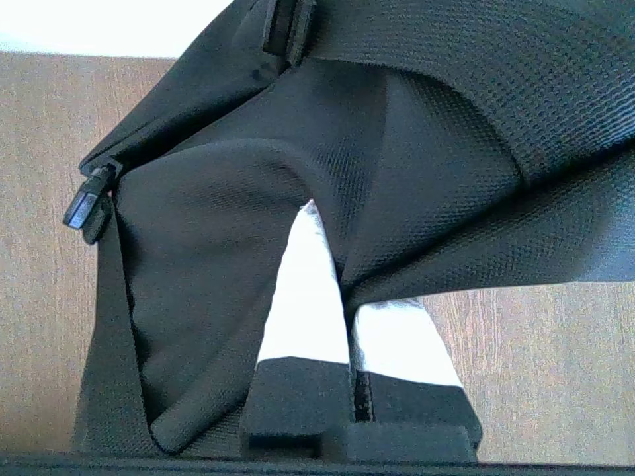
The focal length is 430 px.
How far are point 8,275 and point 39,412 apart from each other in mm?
192

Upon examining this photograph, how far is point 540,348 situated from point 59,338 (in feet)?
2.78

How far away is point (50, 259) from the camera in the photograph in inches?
22.71

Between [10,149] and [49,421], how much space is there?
1.249ft

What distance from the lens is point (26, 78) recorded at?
56.5 centimetres

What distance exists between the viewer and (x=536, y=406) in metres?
0.84

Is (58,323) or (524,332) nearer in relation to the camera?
(58,323)

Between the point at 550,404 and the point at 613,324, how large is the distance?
0.23 m

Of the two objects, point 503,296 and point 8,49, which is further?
point 503,296

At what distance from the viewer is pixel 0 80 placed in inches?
22.05

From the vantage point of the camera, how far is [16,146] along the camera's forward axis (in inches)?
22.63

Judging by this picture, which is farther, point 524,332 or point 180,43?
point 524,332

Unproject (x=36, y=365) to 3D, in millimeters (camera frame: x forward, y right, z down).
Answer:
(561, -387, 176)

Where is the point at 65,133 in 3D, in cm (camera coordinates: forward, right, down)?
(59.4, -36.3, -15.1)

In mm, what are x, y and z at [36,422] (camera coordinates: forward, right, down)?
(556, -383, 251)

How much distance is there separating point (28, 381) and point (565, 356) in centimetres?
94.2

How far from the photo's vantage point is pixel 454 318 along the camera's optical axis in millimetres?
803

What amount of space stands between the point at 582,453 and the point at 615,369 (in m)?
0.18

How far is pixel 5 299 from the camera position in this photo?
55.7cm

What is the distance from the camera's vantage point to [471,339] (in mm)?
814

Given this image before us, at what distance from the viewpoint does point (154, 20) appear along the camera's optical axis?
573 mm
